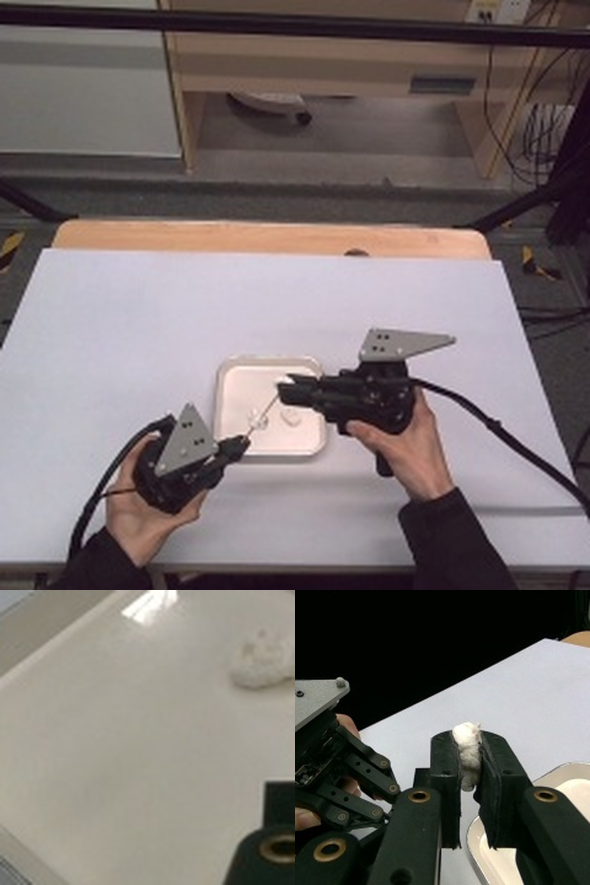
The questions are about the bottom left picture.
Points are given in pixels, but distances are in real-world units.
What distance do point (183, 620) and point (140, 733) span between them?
0.055 metres

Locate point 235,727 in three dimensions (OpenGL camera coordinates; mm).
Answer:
(29, 3, -207)

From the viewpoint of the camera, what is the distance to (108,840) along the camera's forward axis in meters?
0.193

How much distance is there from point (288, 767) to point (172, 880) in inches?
1.93

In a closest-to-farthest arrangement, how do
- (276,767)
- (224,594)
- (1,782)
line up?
(276,767) → (1,782) → (224,594)

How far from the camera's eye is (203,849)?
18.3cm

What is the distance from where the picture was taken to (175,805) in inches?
7.66

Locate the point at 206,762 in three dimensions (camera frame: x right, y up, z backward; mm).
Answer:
(19, -8, -201)

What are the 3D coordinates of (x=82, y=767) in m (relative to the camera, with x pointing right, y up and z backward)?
(-0.020, -0.010, -0.212)

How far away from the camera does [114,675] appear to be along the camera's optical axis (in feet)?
0.769

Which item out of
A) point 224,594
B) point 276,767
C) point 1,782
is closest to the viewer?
point 276,767

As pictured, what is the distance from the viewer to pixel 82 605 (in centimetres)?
25.7

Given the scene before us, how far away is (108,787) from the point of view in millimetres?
205

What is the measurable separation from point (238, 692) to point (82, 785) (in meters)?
0.060

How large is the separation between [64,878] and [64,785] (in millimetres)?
33

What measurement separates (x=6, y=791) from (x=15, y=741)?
0.020 meters

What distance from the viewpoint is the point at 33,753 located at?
22.1cm

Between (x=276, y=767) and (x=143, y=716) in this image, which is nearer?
(x=276, y=767)

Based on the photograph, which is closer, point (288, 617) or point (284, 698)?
point (284, 698)

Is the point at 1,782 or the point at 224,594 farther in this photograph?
the point at 224,594

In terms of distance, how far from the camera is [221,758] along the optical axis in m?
0.200

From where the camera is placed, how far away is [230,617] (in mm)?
239
